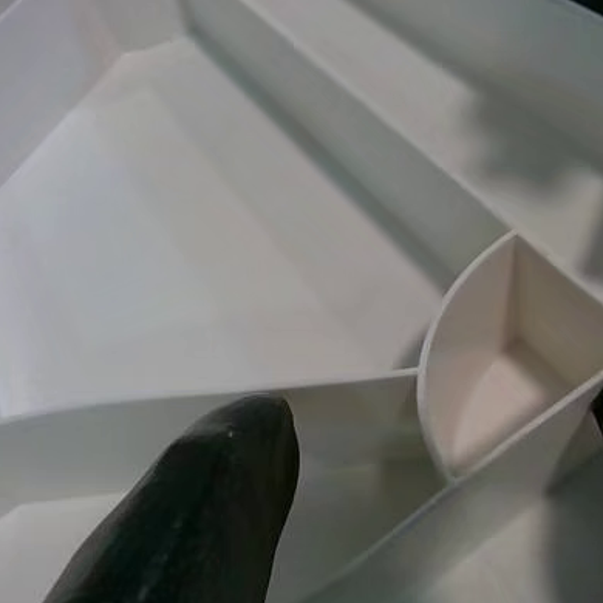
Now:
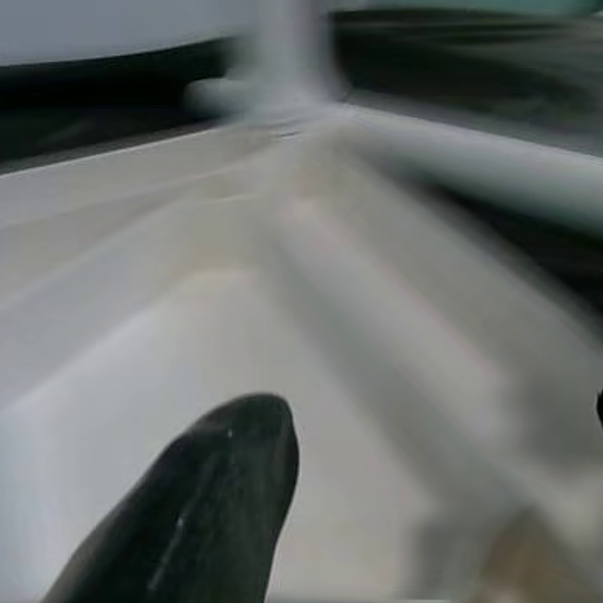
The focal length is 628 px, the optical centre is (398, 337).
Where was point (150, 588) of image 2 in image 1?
on the gripper
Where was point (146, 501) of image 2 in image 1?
on the gripper
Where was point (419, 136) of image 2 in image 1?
out of view
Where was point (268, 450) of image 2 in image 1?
on the gripper
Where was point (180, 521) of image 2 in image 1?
on the gripper
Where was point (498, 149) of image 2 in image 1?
out of view
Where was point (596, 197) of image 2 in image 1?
out of view
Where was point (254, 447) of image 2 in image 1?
on the gripper
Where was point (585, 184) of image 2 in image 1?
out of view
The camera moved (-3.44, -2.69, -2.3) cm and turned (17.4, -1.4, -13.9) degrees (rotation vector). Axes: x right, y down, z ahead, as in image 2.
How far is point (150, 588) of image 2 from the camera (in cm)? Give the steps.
Same point in image 1: it moves with the camera, so can't triangulate
Depth ~ 5.7 cm
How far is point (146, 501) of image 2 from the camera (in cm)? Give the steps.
Same point in image 1: it moves with the camera, so can't triangulate
Depth ~ 6.6 cm
